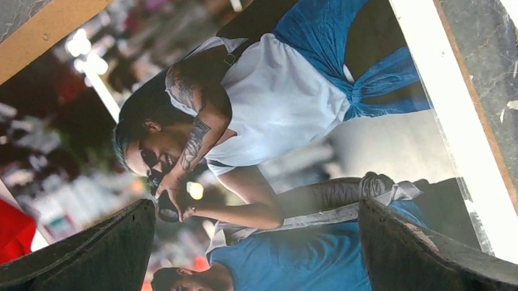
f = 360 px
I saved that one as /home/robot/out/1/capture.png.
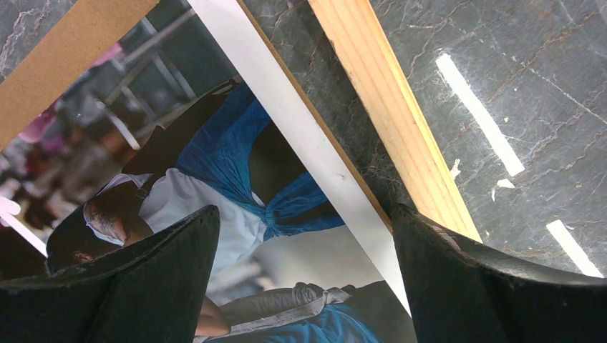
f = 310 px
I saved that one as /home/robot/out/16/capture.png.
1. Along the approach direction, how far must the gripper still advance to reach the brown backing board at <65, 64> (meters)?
Approximately 0.047 m.
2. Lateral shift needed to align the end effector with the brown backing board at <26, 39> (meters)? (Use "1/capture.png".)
Left by 0.134 m.
